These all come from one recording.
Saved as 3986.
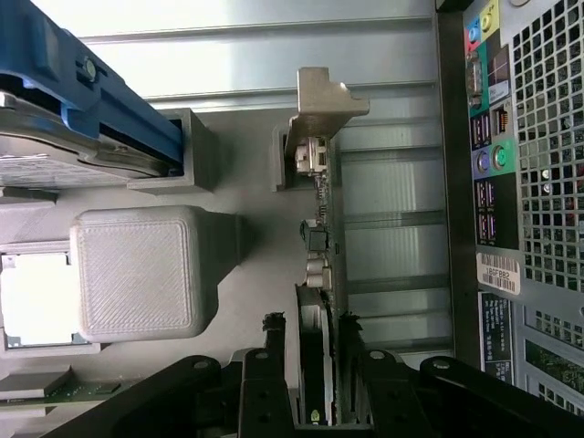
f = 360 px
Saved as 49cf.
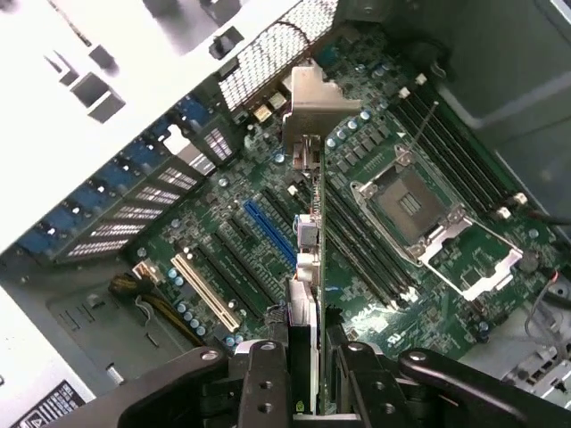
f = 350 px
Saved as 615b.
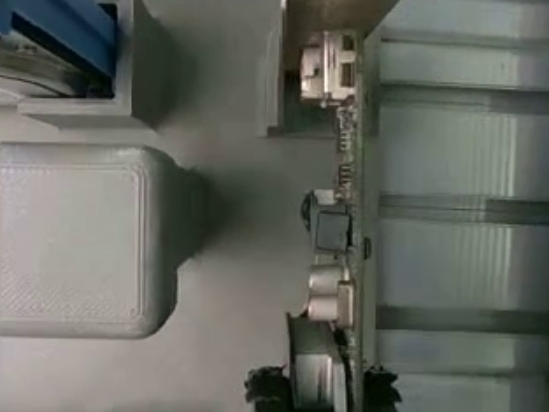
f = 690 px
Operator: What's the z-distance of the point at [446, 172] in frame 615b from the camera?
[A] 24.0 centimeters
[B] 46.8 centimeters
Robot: A
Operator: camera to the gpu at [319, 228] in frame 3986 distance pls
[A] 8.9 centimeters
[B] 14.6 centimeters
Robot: B
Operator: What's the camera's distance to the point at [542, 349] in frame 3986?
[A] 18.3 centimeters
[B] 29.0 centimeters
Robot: A
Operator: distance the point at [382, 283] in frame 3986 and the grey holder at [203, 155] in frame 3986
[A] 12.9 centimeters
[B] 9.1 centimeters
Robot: A
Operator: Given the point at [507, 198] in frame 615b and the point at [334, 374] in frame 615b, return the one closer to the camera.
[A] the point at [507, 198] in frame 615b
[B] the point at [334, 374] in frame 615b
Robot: B
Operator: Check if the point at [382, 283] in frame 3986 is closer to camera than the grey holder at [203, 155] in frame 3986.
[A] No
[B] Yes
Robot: A
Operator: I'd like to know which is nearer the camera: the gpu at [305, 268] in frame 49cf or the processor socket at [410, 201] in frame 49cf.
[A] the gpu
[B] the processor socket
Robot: A
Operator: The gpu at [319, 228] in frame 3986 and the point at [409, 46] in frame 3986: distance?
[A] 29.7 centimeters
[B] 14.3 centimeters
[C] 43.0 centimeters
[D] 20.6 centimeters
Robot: B
